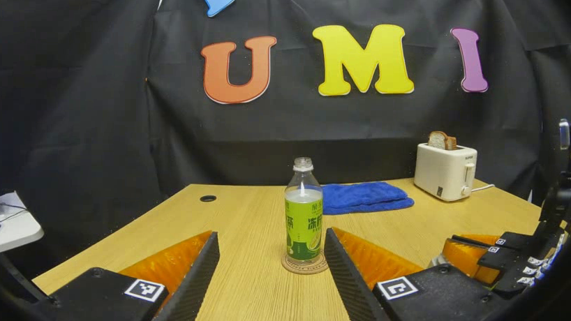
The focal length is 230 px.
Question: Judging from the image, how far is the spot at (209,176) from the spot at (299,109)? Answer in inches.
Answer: 17.1in.

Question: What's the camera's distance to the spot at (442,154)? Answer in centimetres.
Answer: 46.8cm.

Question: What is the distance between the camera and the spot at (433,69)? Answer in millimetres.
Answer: 596mm.

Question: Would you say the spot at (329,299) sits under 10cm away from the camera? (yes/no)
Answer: No.

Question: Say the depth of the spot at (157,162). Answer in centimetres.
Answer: 80.5cm.

